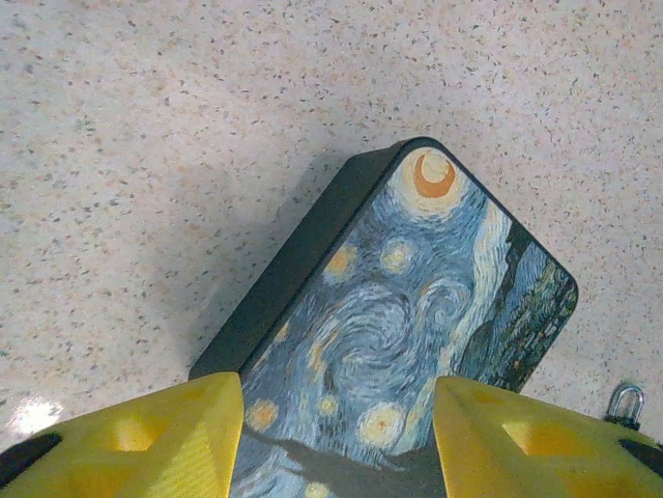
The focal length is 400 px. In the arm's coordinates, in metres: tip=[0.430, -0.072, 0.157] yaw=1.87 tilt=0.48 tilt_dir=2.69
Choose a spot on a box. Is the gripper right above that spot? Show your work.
Box: at (415, 310)
Going straight down, the gripper lands at: (277, 311)
Gap right in the picture ≈ 0.061 m
Gap up in the picture ≈ -0.004 m
Picture right, in the arm's axes = (cos(yaw), sin(yaw)) = (cos(1.87), sin(1.87)) = (-0.295, 0.956)
Picture up, in the arm's axes = (-sin(yaw), cos(yaw)) = (-0.956, -0.295)
Move = gap right × picture right + gap up × picture up = 0.061 × (-0.295, 0.956) + (-0.004) × (-0.956, -0.295) = (-0.014, 0.059) m
New position = tip + move = (0.430, -0.072) + (-0.014, 0.059) = (0.416, -0.013) m
Distance to move = √((-0.014)² + 0.059²) = 0.061 m
Lined up (within 0.02 m)? 0.061 ≥ 0.02, so no
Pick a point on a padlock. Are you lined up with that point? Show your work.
Padlock: at (625, 403)
Going straight down, the gripper lands at: (277, 311)
Gap right in the picture ≈ 0.307 m
Gap up in the picture ≈ -0.127 m
Picture right, in the arm's axes = (cos(yaw), sin(yaw)) = (cos(1.87), sin(1.87)) = (-0.295, 0.956)
Picture up, in the arm's axes = (-sin(yaw), cos(yaw)) = (-0.956, -0.295)
Move = gap right × picture right + gap up × picture up = 0.307 × (-0.295, 0.956) + (-0.127) × (-0.956, -0.295) = (0.031, 0.331) m
New position = tip + move = (0.430, -0.072) + (0.031, 0.331) = (0.461, 0.259) m
Distance to move = √(0.031² + 0.331²) = 0.332 m
Lined up (within 0.02 m)? 0.332 ≥ 0.02, so no
